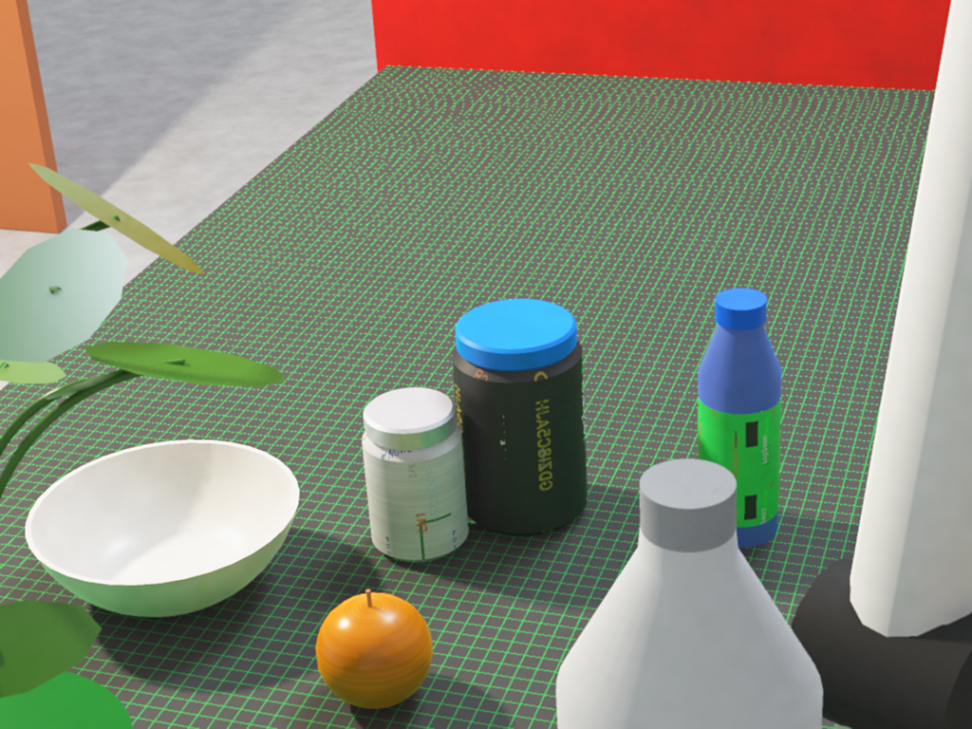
Determine whether point (639, 43) is located at a distance greater than 800 mm from the camera.
1: Yes 2: No
1
Say the depth of the bottle at (743, 411).
1: 1018 mm 2: 520 mm 3: 1993 mm 4: 3901 mm
1
Who is nearer to the camera, point (71, 616) or the jar at (521, 416)?
1: point (71, 616) 2: the jar at (521, 416)
1
What's the z-distance of the bowl at (164, 525) from the camera?
1: 1103 mm 2: 1645 mm
1
